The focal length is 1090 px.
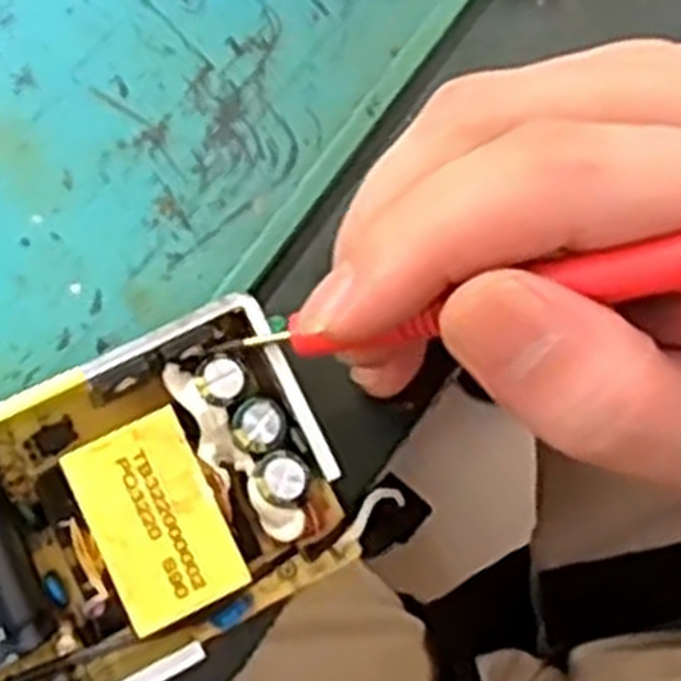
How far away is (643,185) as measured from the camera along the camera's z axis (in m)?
0.17

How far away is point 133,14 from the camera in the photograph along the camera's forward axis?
9.24 inches

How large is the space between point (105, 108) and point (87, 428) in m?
0.07

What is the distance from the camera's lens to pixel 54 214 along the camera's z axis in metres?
0.23

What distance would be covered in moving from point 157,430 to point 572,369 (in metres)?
0.07

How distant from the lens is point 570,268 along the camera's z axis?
0.584ft

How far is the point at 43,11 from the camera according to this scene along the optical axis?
23.1 cm

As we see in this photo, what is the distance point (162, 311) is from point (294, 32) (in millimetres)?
71

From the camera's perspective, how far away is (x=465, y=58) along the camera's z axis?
0.25m

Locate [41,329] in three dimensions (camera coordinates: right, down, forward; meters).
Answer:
(-0.062, -0.002, 0.221)

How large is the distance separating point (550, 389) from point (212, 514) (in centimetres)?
6.3

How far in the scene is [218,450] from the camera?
0.21 metres

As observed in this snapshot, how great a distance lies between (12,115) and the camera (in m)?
0.23

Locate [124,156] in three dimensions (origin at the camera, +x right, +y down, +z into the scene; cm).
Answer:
(-4.7, -4.0, 22.9)

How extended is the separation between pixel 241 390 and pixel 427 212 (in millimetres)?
53

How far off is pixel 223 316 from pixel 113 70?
6.8 centimetres

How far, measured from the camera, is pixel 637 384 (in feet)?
0.58

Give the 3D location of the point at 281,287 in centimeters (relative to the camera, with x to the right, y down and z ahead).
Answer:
(-1.3, -1.2, 23.2)
